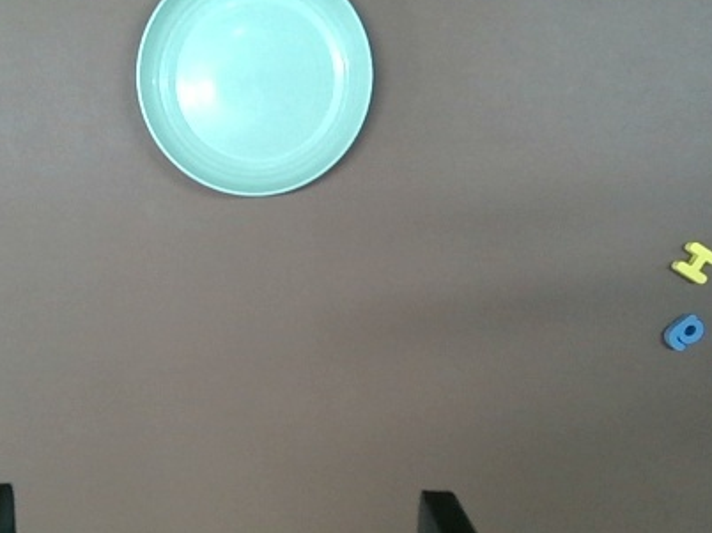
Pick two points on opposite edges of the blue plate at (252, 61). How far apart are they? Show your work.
Actual size ≈ 19.8 cm
Opposite edges: (137, 75), (371, 75)
Size in pixels = 371 - 137 = 234 px
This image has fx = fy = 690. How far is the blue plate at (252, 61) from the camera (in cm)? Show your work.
Depth = focal length · actual size / size in pixels = 690 · 19.8 / 234 = 58.4 cm
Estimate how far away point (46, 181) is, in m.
0.62
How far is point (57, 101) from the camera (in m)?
0.61
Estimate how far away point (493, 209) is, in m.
0.62
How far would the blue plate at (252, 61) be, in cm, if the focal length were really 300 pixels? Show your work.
Depth = focal length · actual size / size in pixels = 300 · 19.8 / 234 = 25.4 cm
